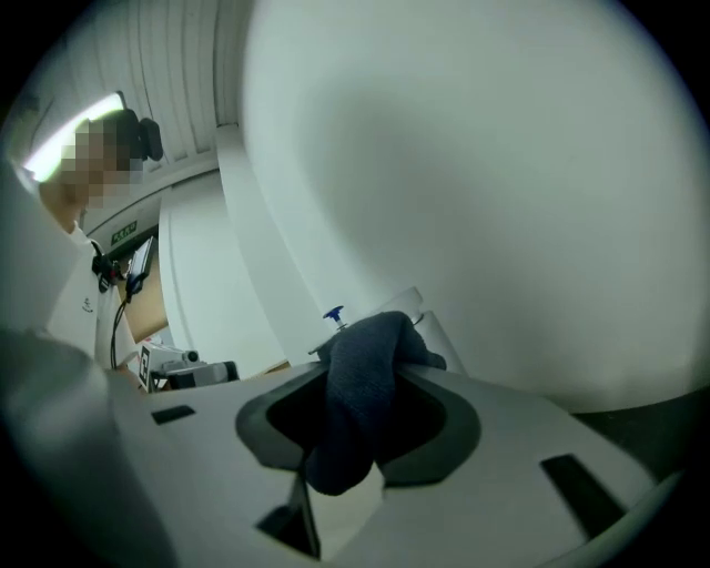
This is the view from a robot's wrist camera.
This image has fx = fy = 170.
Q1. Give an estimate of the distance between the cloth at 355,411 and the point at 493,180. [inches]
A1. Approximately 6.7 inches.

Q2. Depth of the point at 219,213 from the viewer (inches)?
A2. Approximately 39.1 inches.

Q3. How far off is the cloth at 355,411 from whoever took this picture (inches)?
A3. Approximately 2.9 inches.

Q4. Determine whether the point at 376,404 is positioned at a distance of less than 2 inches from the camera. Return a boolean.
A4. False

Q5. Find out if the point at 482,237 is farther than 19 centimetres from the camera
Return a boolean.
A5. False

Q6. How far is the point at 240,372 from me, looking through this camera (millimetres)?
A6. Approximately 740 millimetres.

